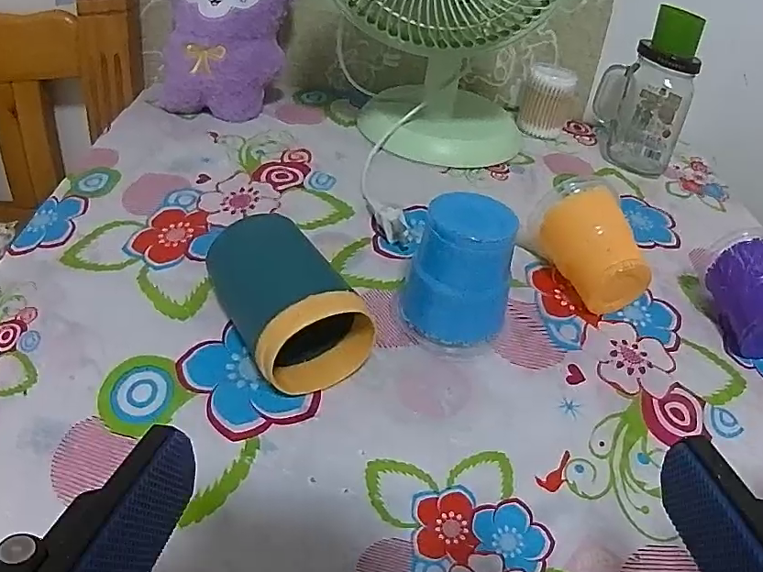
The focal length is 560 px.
Query: If the purple cup at column 753, row 287 were pushed directly away from the centre of the photo, which way would it move in the image, left or right?
Result: Right
Query: From which side of the photo should a sideways-moving cover start so that the blue cup at column 459, row 267 stays visible longer than the dark teal cup at column 285, row 299, right or left?
Result: Left
Query: With y measured upward from the image's bottom edge, is the y of the green lid less than the y of the blue cup at column 459, row 267?
Result: No
Query: If someone assumed the purple plush toy was exactly as large as the dark teal cup at column 285, row 299, would they underestimate or overestimate the size of the purple plush toy?
Result: Underestimate
Query: If the image were rotated 180 degrees in its own plane, which side of the green lid would the blue cup at column 459, row 267 be on, left or right?
Result: Right
Query: Is the sign of range_to(the blue cup at column 459, row 267) minus range_to(the green lid) positive or negative?
Result: Negative
